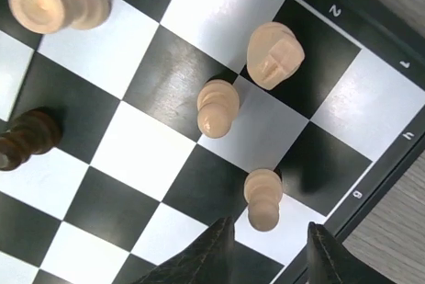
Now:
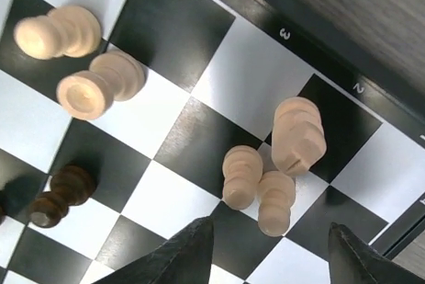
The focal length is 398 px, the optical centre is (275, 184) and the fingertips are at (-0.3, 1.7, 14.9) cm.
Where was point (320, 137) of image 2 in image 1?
[298, 45]
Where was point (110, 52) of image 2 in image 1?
out of view
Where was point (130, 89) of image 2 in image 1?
[94, 14]
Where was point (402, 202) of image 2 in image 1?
[385, 137]
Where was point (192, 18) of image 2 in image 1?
out of view
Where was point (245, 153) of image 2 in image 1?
[220, 84]
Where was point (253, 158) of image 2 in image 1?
[229, 90]
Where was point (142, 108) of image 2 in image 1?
[109, 41]
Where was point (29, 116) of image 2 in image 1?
out of view
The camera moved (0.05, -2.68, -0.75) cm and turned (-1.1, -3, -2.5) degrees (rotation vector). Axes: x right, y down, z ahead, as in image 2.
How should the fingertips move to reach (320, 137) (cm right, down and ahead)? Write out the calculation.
Match in image 1: (298, 45)
Lens distortion: small
Without the rotation = (298, 45) rotated by (1.1, 3, 2.5) degrees = (326, 37)
Parallax in y = 37 − 137 = -100 px
Pixels from centre = 37 − 184 = -147 px
Depth = (focal length × move down − pixels from centre × move ahead) ÷ parallax = (398 × (-2.68) − (-147) × (-0.75)) ÷ (-100) = (-1066.64 − 110.25) ÷ (-100) = -1176.89 ÷ (-100) = 11.8 cm
Right of the camera = (x − centre x) × depth ÷ focal length = (320 − 275) × 11.8 ÷ 398 = 1.3 cm
Down from the camera = (y − centre y) × depth ÷ focal length = (137 − 184) × 11.8 ÷ 398 = -1.4 cm
Offset = (right, down, depth) − fingertips = (1.3, -1.4, 11.8) − (-0.3, 1.7, 14.9) = (1.6, -3.1, -3.1) cm
Between the fingers? no
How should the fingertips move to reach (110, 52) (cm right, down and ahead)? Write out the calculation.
Match in image 1: out of view, so can't triangulate
Depth ≈ 13.4 cm
Right of the camera = (x − centre x) × depth ÷ focal length = (110 − 275) × 13.4 ÷ 398 = -5.6 cm
Down from the camera = (y − centre y) × depth ÷ focal length = (52 − 184) × 13.4 ÷ 398 = -4.4 cm
Offset = (right, down, depth) − fingertips = (-5.6, -4.4, 13.4) − (-0.3, 1.7, 14.9) = (-5.3, -6.1, -1.5) cm
Between the fingers? no
